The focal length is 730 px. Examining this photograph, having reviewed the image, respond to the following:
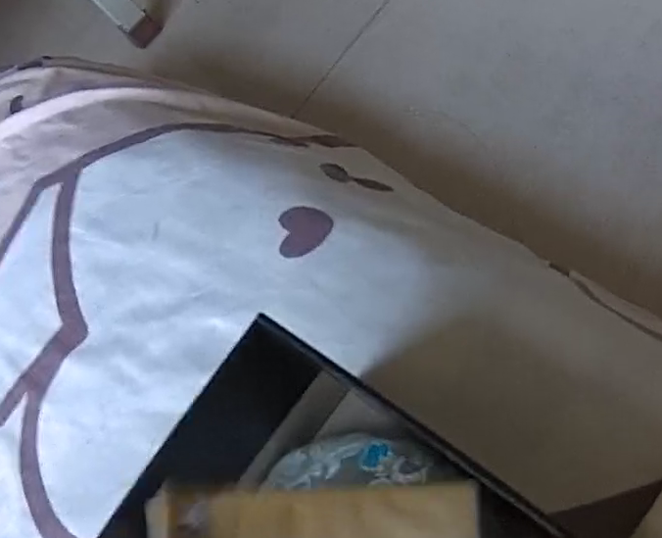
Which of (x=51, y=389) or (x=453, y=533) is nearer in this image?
(x=453, y=533)

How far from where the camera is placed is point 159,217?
32.7 centimetres

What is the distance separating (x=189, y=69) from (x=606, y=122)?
35.9 centimetres

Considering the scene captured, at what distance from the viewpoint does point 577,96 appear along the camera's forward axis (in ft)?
1.527

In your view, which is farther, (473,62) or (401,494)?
(473,62)

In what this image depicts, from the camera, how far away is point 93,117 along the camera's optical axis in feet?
1.287

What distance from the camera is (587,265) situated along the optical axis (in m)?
0.416

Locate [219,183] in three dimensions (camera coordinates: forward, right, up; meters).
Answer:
(0.328, -0.050, 0.039)

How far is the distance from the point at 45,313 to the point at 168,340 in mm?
80

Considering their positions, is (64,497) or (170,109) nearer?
(64,497)

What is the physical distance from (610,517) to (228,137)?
250 mm

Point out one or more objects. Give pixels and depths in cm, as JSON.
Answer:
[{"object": "box", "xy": [245, 387], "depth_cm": 20.7}]

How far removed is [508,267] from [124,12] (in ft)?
1.648

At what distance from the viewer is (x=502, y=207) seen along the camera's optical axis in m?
0.453

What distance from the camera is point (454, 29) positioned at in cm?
52.8

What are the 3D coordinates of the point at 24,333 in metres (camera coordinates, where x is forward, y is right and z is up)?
(0.330, -0.147, -0.027)

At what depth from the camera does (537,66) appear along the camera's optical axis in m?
0.487

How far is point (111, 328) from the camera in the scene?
1.008 feet
